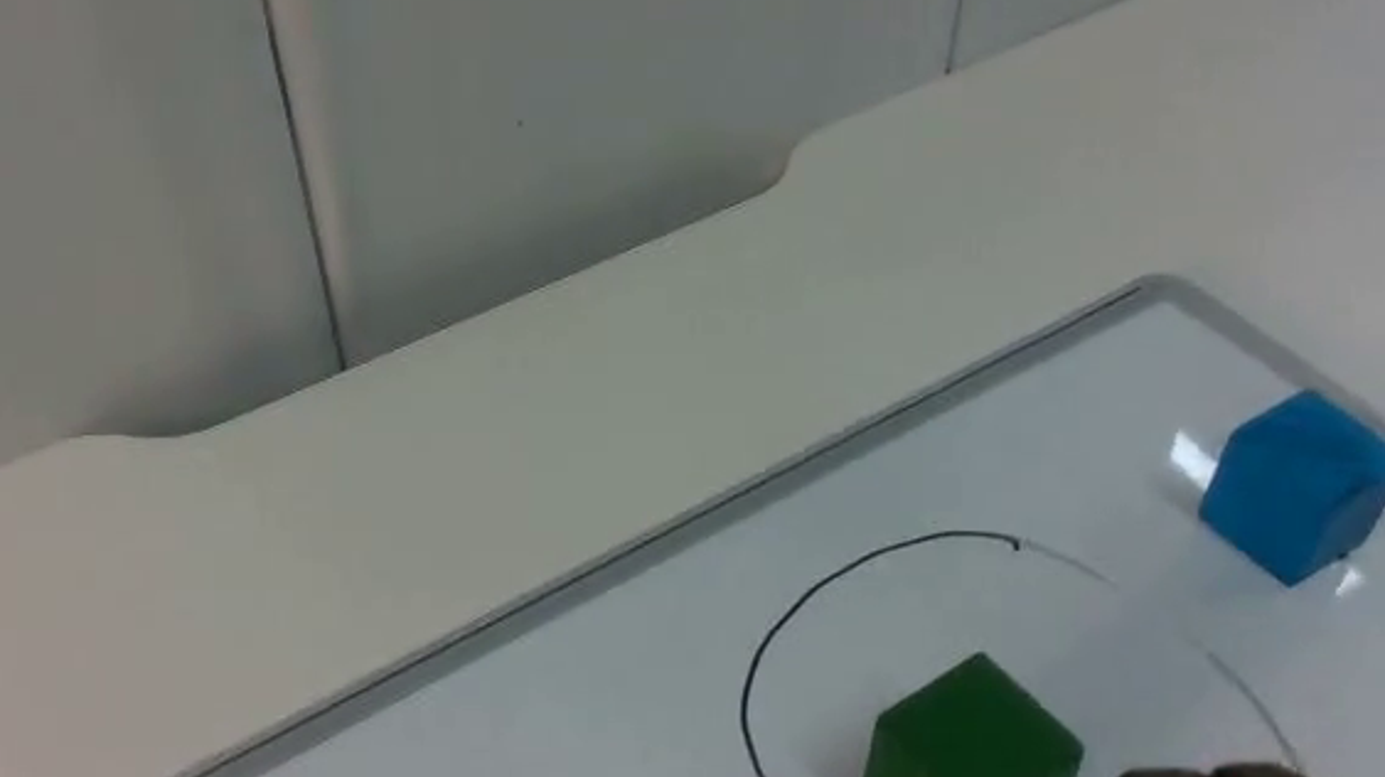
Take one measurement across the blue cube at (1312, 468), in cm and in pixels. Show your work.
Actual size ≈ 6.7 cm
Opposite edges: (1248, 554), (1352, 416)
Size in pixels = √((1352 − 1248)² + (554 − 416)²) = 173 px
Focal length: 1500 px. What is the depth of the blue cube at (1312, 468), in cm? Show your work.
Distance from the camera = focal length × actual size / size in pixels = 1500 × 6.7 / 173 = 58.1 cm
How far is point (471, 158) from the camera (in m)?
0.730
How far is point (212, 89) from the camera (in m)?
0.627
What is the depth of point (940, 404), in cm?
69.3
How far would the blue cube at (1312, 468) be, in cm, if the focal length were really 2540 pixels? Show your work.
Distance from the camera = focal length × actual size / size in pixels = 2540 × 6.7 / 173 = 98.4 cm
